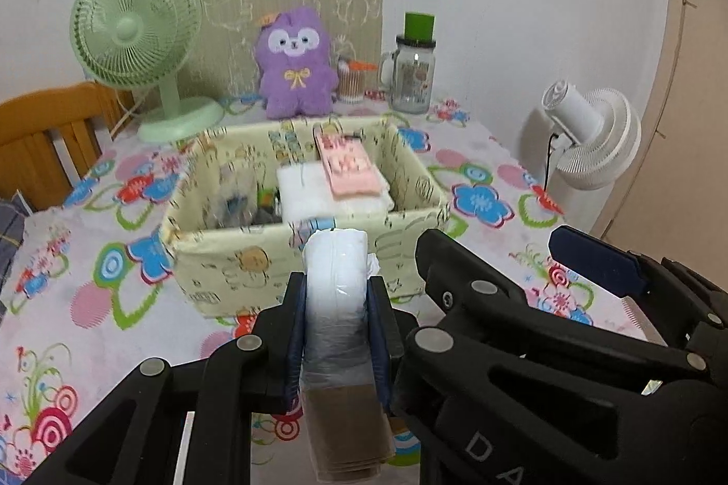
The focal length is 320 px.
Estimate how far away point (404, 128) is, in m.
0.514
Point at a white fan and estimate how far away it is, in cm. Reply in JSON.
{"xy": [589, 139], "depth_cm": 57.8}
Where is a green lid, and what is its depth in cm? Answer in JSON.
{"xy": [419, 27], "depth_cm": 47.0}
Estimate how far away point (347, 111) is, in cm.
56.6
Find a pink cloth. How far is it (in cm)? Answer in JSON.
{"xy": [349, 170], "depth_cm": 25.9}
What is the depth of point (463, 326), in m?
0.067
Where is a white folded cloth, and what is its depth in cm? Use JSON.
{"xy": [324, 191], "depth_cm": 25.0}
